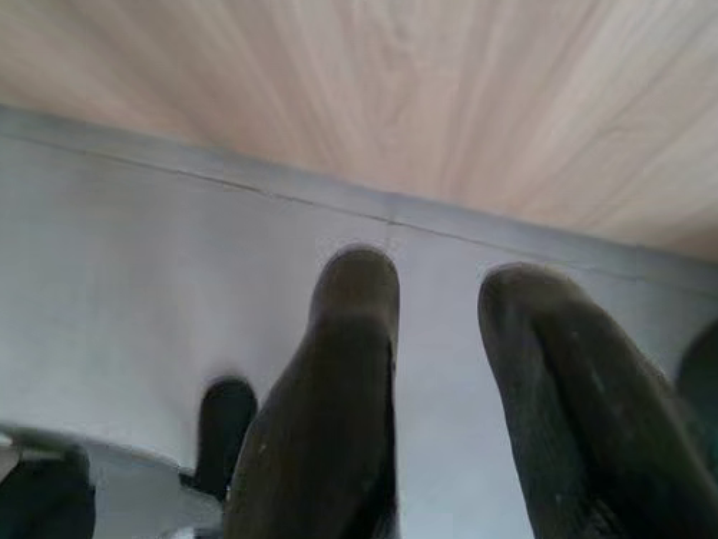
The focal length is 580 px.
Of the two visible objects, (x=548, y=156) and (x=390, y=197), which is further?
(x=390, y=197)

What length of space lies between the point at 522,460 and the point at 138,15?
37.1 centimetres

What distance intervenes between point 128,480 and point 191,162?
405 mm

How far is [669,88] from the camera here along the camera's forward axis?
0.930 ft

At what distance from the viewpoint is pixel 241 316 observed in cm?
67.6

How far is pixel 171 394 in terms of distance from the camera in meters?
0.672

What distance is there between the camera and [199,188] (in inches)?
27.48

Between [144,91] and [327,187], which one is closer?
[144,91]

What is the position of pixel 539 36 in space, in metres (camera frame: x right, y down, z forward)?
(0.085, -0.109, 0.269)

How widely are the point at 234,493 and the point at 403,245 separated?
2.025 ft

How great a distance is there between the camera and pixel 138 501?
1.366ft

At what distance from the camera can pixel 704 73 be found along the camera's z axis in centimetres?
26.3

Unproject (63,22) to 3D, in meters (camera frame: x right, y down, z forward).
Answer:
(-0.210, -0.176, 0.408)

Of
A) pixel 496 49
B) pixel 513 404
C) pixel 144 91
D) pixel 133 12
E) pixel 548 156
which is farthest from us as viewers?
pixel 144 91

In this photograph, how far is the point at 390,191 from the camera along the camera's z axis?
2.229 feet

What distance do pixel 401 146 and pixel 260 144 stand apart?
198 mm

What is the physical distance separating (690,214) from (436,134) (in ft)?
0.742

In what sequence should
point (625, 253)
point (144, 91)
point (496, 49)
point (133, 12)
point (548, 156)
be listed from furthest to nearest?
point (625, 253) > point (144, 91) > point (548, 156) > point (133, 12) > point (496, 49)

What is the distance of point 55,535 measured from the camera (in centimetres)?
33.8

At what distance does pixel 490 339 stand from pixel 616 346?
3.1 centimetres

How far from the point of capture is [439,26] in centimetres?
28.4

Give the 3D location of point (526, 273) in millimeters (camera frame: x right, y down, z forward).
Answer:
(27, 1, 92)
